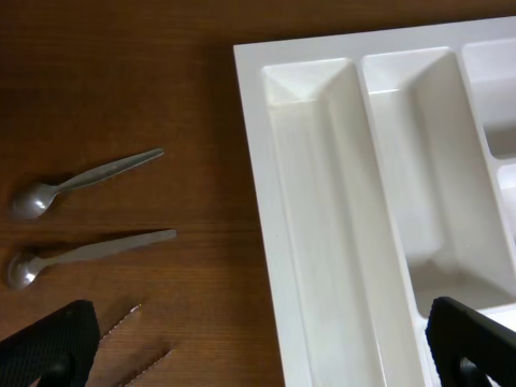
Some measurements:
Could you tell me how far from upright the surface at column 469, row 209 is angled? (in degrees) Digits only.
12
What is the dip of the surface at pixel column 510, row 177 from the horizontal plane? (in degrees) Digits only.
73
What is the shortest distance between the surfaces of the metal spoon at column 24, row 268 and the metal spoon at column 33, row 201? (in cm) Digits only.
2.6
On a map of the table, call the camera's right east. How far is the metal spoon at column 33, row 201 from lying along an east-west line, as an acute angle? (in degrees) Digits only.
26
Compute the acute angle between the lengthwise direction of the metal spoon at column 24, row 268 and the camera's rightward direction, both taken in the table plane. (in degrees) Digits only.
19
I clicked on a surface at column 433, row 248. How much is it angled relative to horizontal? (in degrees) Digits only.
1
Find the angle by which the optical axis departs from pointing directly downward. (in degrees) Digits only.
12
